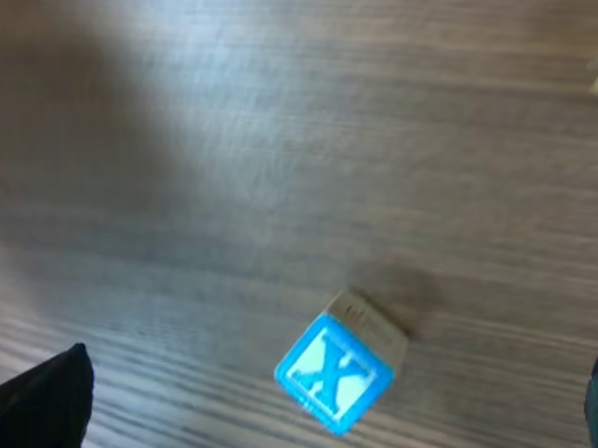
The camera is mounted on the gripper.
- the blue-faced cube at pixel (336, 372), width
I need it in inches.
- Looks like 1.6 inches.
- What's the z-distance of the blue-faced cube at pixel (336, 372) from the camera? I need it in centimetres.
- That's 15.8 centimetres.
